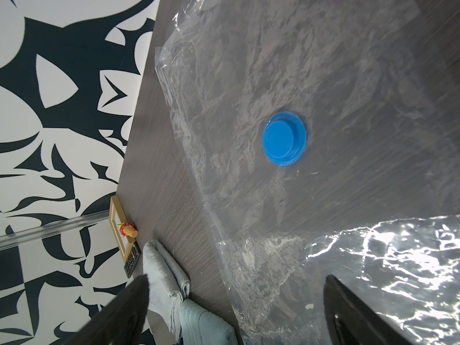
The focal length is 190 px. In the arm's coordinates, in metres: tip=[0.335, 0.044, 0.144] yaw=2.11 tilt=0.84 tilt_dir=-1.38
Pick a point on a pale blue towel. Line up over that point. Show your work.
Pale blue towel: at (205, 329)
Going straight down, the gripper lands at: (340, 210)
Offset right in the picture: about -0.190 m
Offset up in the picture: about -0.261 m
Picture right, in the arm's axes = (cos(yaw), sin(yaw)) = (cos(2.11), sin(2.11)) = (-0.513, 0.858)
Picture up, in the arm's axes = (-sin(yaw), cos(yaw)) = (-0.858, -0.513)
Move = offset right * picture right + offset up * picture up = -0.190 * (-0.513, 0.858) + (-0.261) * (-0.858, -0.513) = (0.321, -0.029) m
New position = tip + move = (0.335, 0.044) + (0.321, -0.029) = (0.656, 0.015) m
Length of the move = sqrt(0.321^2 + (-0.029)^2) = 0.322 m
Lined up already (within 0.02 m)? 0.322 >= 0.02, so no
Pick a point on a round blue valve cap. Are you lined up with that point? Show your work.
Round blue valve cap: at (284, 134)
Going straight down, the gripper lands at: (340, 210)
Offset right in the picture: about -0.054 m
Offset up in the picture: about 0.065 m
Picture right, in the arm's axes = (cos(yaw), sin(yaw)) = (cos(2.11), sin(2.11)) = (-0.513, 0.858)
Picture up, in the arm's axes = (-sin(yaw), cos(yaw)) = (-0.858, -0.513)
Move = offset right * picture right + offset up * picture up = -0.054 * (-0.513, 0.858) + 0.065 * (-0.858, -0.513) = (-0.028, -0.080) m
New position = tip + move = (0.335, 0.044) + (-0.028, -0.080) = (0.307, -0.036) m
Length of the move = sqrt((-0.028)^2 + (-0.080)^2) = 0.085 m
Lined up (within 0.02 m)? 0.085 >= 0.02, so no
